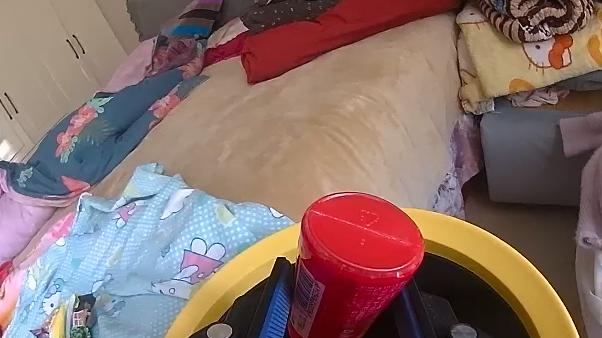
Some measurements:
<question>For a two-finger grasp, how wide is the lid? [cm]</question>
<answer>3.4 cm.</answer>
